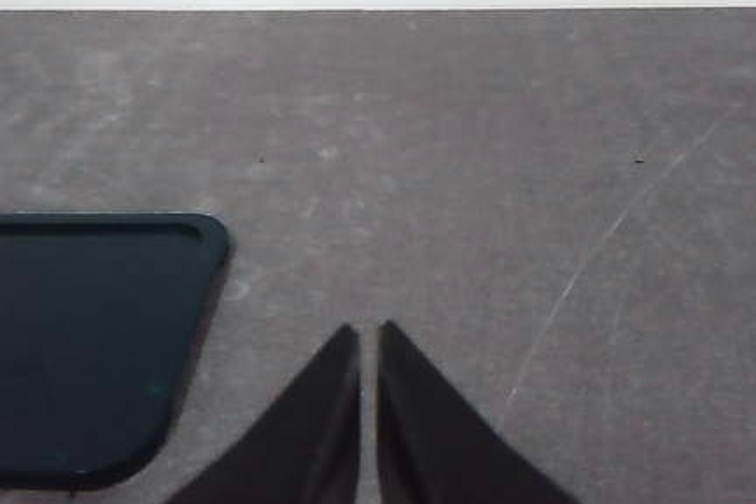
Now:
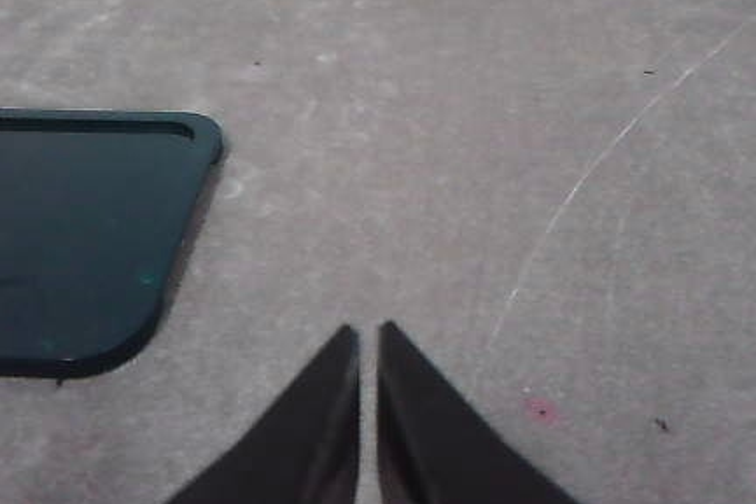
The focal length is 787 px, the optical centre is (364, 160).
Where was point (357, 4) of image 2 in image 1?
[357, 98]
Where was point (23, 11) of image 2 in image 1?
[37, 113]
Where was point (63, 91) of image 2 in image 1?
[75, 194]
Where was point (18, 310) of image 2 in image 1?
[32, 421]
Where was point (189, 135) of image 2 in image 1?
[196, 236]
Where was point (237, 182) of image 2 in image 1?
[242, 283]
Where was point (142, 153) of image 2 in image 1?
[151, 255]
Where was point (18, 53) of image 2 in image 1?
[32, 155]
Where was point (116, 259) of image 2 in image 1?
[126, 366]
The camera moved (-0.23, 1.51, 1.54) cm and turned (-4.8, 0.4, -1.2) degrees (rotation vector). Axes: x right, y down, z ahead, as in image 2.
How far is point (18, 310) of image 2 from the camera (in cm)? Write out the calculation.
In image 1: (32, 421)
Lens distortion: small
With the camera's turn undone = (32, 421) rotated by (4.8, -0.4, 1.2) degrees = (29, 343)
Parallax in y = 343 - 310 = 33 px
Pixels from centre = 343 - 160 = 183 px
Depth = (focal length × move down - pixels from centre × move ahead) / parallax = (787 × 1.51 - 183 × 1.54) / 33 = (1188.37 - 281.82) / 33 = 906.55 / 33 = 27.5 cm
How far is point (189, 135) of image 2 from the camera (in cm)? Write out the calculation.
In image 1: (196, 236)
Lens distortion: small
With the camera's turn undone = (196, 236) rotated by (4.8, -0.4, 1.2) degrees = (190, 166)
Parallax in y = 166 - 135 = 31 px
Pixels from centre = 166 - 160 = 6 px
Depth = (focal length × move down - pixels from centre × move ahead) / parallax = (787 × 1.51 - 6 × 1.54) / 31 = (1188.37 - 9.24) / 31 = 1179.13 / 31 = 38.0 cm
